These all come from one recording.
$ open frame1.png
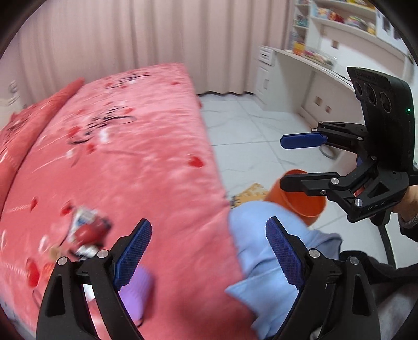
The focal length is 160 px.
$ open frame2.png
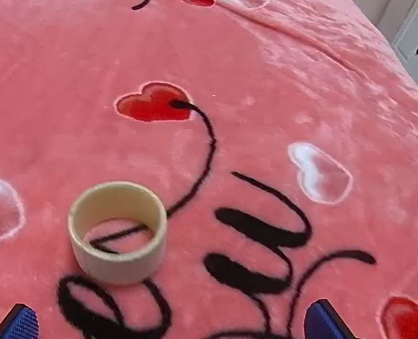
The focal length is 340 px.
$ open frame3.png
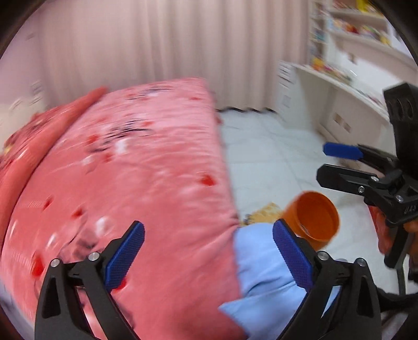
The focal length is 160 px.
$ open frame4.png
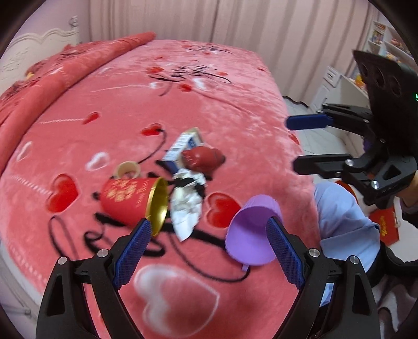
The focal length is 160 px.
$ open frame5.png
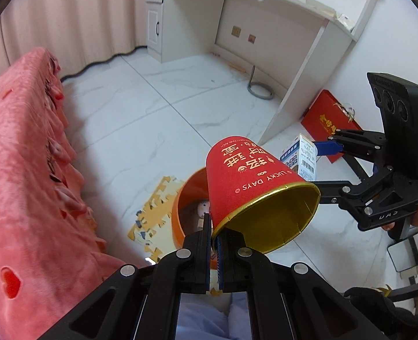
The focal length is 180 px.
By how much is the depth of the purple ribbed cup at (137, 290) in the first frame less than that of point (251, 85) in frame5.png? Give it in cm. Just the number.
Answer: 104.3
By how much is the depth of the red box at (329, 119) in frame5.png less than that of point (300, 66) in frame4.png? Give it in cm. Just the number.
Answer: 39.6
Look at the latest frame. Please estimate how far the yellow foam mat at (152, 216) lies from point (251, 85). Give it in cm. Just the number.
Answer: 111.8
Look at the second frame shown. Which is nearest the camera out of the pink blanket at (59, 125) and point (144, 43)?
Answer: pink blanket at (59, 125)
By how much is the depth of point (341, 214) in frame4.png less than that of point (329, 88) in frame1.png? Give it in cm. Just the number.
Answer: 83.2
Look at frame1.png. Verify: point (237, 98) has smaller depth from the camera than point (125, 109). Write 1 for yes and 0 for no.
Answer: 0
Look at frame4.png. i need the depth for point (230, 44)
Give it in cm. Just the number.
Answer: 119.5
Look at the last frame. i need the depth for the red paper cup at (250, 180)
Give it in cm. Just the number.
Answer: 9.6
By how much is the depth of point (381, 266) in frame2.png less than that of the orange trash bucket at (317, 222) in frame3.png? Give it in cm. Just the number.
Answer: 39.9
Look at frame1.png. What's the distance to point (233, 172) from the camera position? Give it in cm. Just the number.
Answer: 103.0
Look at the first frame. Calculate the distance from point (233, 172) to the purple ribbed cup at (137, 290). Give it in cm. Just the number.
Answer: 93.1
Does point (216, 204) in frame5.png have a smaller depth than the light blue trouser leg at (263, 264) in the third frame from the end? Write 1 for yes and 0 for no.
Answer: 1
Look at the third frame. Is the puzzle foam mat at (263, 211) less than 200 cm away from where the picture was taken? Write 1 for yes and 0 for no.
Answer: 1
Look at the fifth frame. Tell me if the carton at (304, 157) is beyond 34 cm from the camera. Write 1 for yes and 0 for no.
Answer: 0
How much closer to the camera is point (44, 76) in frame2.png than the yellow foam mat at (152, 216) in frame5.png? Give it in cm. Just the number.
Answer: 39.1
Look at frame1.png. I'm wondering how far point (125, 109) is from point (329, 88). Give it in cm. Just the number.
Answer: 177.6
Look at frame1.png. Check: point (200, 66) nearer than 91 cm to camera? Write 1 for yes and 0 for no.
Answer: 0
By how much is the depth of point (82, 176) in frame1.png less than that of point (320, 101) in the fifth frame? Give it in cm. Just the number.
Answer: 51.6
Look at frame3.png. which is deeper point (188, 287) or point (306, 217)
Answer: point (306, 217)
